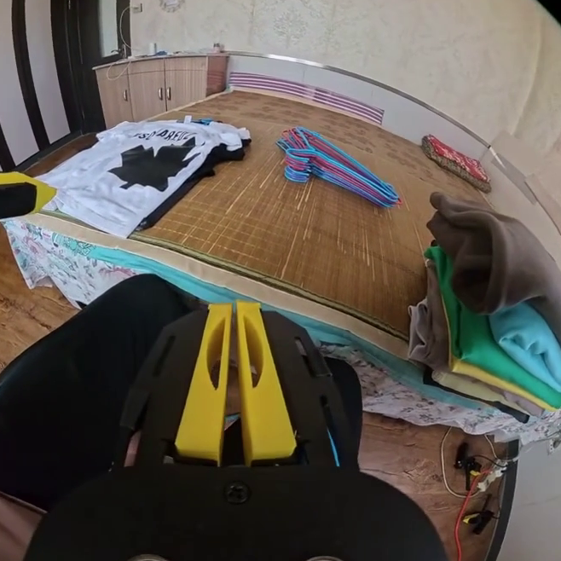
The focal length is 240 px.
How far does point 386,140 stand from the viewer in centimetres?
150.6

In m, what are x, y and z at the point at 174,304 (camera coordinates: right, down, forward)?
(-0.184, 0.040, 0.384)

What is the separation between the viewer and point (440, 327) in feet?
1.147

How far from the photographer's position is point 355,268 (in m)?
0.497

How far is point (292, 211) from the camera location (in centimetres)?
57.3

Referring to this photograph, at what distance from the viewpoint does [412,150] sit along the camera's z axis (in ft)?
5.071

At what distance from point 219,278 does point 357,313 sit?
0.250m

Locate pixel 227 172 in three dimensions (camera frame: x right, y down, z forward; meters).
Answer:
(-0.143, -0.313, 0.642)

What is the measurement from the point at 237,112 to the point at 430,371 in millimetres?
1518

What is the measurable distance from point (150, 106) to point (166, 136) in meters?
1.479

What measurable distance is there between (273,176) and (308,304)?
1.468ft

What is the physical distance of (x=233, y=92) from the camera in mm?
1692

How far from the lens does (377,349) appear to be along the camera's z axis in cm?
39.2

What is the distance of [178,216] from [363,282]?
0.410 meters

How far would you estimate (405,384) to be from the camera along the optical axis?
43.1 centimetres

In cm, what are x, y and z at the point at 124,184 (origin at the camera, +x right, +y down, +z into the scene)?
(-39.3, -26.4, 50.9)

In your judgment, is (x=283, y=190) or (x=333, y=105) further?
(x=333, y=105)

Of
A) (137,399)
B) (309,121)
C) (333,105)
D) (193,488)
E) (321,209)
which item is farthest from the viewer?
(333,105)

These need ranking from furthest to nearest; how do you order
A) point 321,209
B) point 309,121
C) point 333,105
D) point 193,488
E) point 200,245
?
point 333,105
point 309,121
point 321,209
point 200,245
point 193,488

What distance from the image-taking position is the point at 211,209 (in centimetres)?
51.1

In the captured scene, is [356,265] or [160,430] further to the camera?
[356,265]

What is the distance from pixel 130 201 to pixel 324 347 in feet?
1.741

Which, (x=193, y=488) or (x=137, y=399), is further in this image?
(x=137, y=399)
